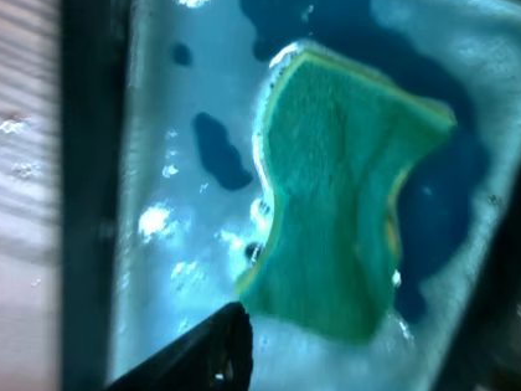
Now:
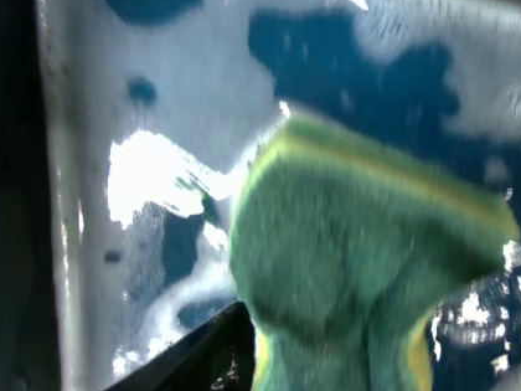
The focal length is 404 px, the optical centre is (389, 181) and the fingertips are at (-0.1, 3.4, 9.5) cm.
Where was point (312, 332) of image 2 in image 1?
[319, 185]
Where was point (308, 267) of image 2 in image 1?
[321, 133]
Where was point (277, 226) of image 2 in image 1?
[303, 103]
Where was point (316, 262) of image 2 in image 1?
[326, 131]
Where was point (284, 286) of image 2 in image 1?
[305, 147]
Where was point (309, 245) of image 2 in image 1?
[323, 118]
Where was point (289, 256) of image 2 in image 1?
[310, 125]
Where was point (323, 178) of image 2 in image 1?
[333, 74]
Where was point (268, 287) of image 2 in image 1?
[294, 147]
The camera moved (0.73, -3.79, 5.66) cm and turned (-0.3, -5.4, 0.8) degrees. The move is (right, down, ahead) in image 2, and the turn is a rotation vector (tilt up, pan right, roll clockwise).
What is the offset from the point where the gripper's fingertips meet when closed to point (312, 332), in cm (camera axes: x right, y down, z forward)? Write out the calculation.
In image 1: (319, 185)
Lens distortion: small
Without the rotation = (319, 185) rotated by (0.3, 5.4, -0.8) degrees = (358, 184)
Parallax in y = 184 - 332 = -148 px
Pixels from centre = 184 - 181 = 3 px
Depth = (focal length * move down - pixels from centre * move ahead) / parallax = (404 * (-3.79) - 3 * 5.66) / (-148) = (-1531.16 - 16.98) / (-148) = -1548.14 / (-148) = 10.5 cm
Right of the camera = (x - centre x) * depth / focal length = (312 - 389) * 10.5 / 404 = -2.0 cm
Down from the camera = (y - centre y) * depth / focal length = (332 - 181) * 10.5 / 404 = 3.9 cm
From the fingertips = (right, down, depth) - fingertips = (-2.0, 3.9, 10.5) - (-0.1, 3.4, 9.5) = (-1.9, 0.5, 1.0) cm
Is that point where the fingertips would close? maybe
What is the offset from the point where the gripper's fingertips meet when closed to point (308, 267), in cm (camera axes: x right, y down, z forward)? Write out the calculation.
In image 1: (321, 133)
Lens distortion: small
Without the rotation = (321, 133) rotated by (0.3, 5.4, -0.8) degrees = (359, 132)
Parallax in y = 132 - 267 = -135 px
Pixels from centre = 132 - 181 = -49 px
Depth = (focal length * move down - pixels from centre * move ahead) / parallax = (404 * (-3.79) - (-49) * 5.66) / (-135) = (-1531.16 - (-277.34)) / (-135) = -1253.82 / (-135) = 9.3 cm
Right of the camera = (x - centre x) * depth / focal length = (308 - 389) * 9.3 / 404 = -1.9 cm
Down from the camera = (y - centre y) * depth / focal length = (267 - 181) * 9.3 / 404 = 2.0 cm
From the fingertips = (right, down, depth) - fingertips = (-1.9, 2.0, 9.3) - (-0.1, 3.4, 9.5) = (-1.8, -1.4, -0.2) cm
Is that point where the fingertips would close? maybe
